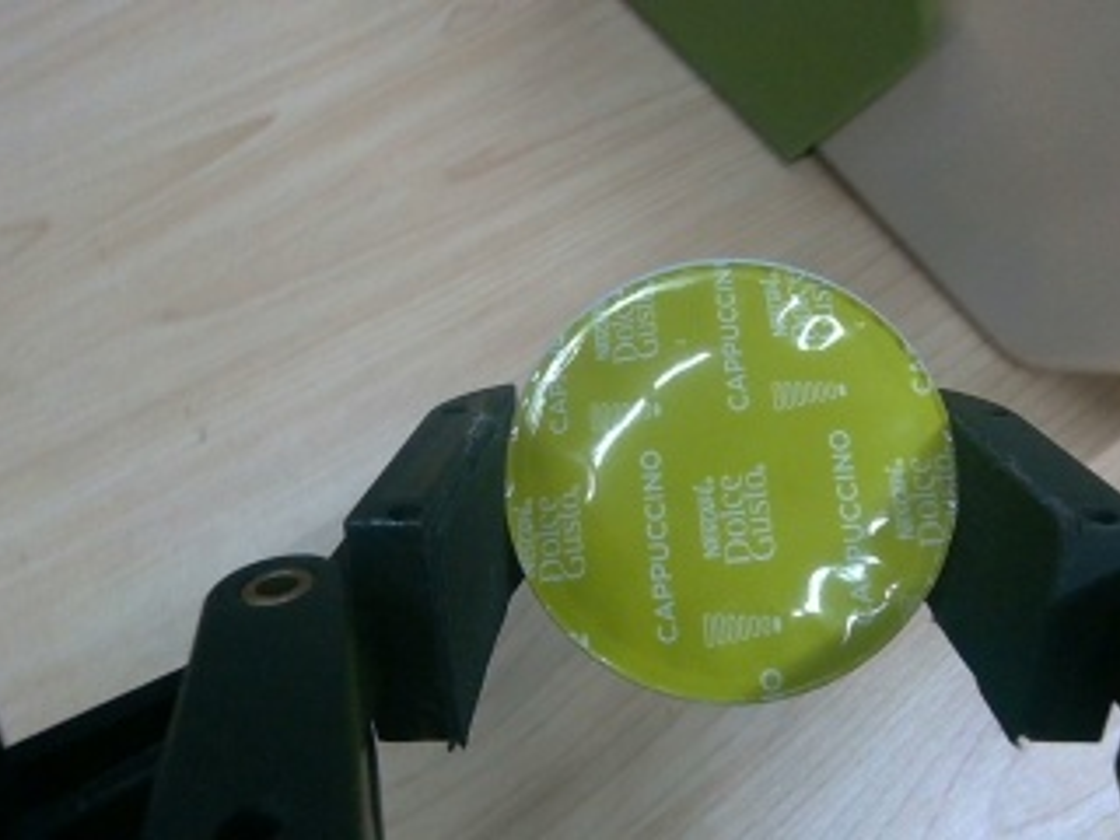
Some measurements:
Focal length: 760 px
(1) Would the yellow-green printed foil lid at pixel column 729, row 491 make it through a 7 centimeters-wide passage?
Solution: Yes
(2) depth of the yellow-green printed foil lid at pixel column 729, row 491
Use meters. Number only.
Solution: 0.078
